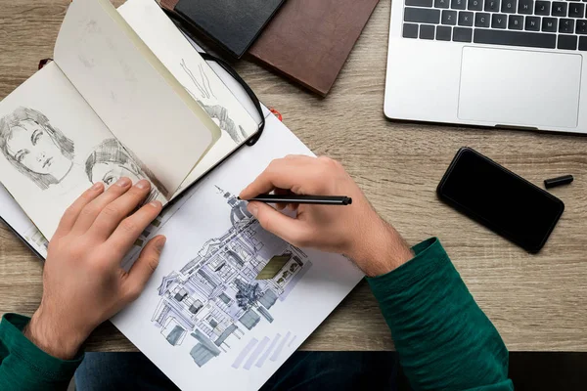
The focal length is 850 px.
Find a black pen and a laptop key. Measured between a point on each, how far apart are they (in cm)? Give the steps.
Black pen: pixel (303, 199), depth: about 87.9 cm
Laptop key: pixel (515, 38), depth: about 98.6 cm
Offset in the image plane: about 30.9 cm
Depth offset = 98.6 - 87.9 = 10.7 cm
Distance = sqrt(offset in the image plane^2 + depth offset^2) = sqrt(30.9^2 + 10.7^2) = 32.7 cm
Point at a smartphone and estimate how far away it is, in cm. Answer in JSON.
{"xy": [500, 199], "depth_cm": 98.0}
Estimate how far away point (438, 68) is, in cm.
97.8
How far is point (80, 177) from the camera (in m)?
0.95
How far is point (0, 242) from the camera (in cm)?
95.5
